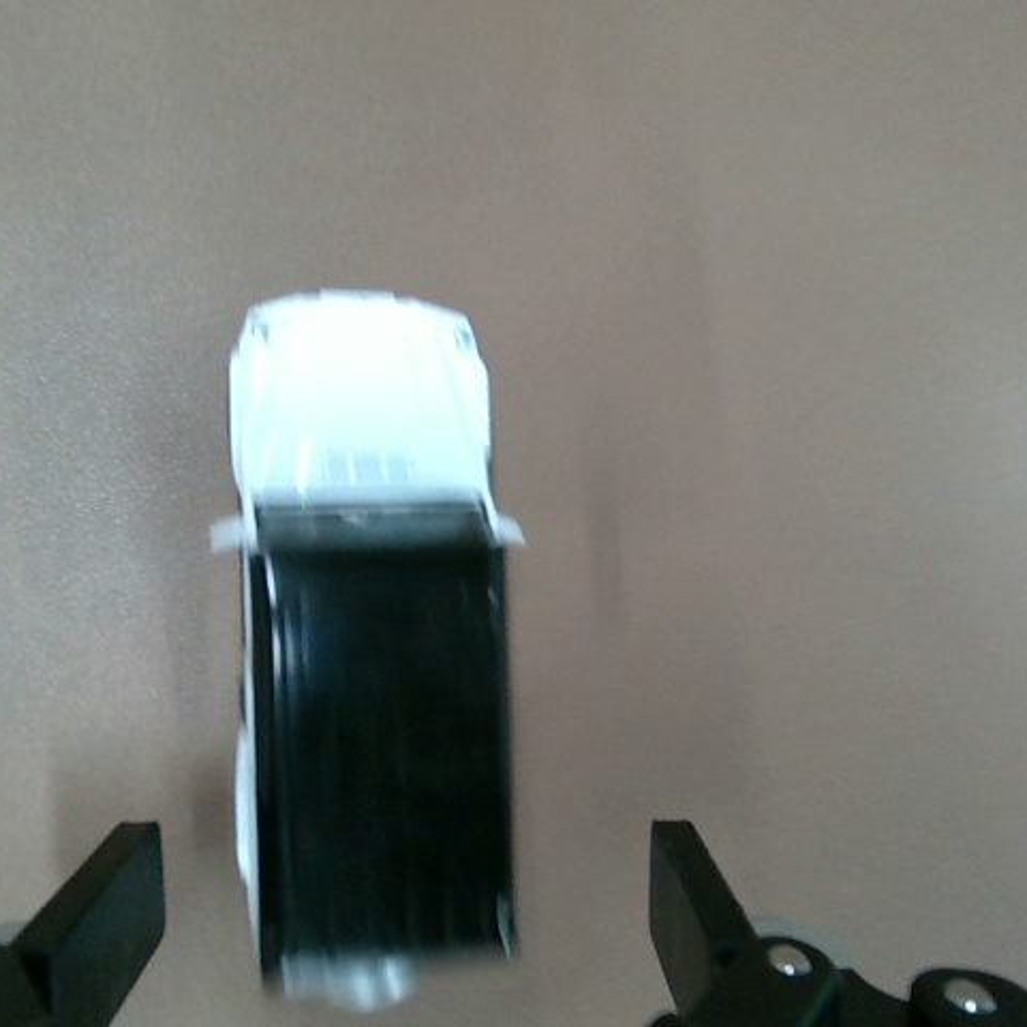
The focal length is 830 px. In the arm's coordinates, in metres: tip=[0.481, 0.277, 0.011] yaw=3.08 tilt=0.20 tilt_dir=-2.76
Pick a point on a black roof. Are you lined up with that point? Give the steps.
Black roof: pixel (377, 730)
Spot straight below the gripper: (408, 836)
Error right in the image: about -0.008 m
Error up in the image: about 0.032 m
Image right, in the arm's axes = (cos(yaw), sin(yaw)) = (cos(3.08), sin(3.08)) = (-0.998, 0.062)
Image up, in the arm's axes = (-sin(yaw), cos(yaw)) = (-0.062, -0.998)
Move = error right * image right + error up * image up = -0.008 * (-0.998, 0.062) + 0.032 * (-0.062, -0.998) = (0.006, -0.032) m
Goal = tip + move = (0.481, 0.277) + (0.006, -0.032) = (0.487, 0.245) m
Distance to move = sqrt(0.006^2 + (-0.032)^2) = 0.033 m
Lined up (within 0.02 m)? 0.033 >= 0.02, so no
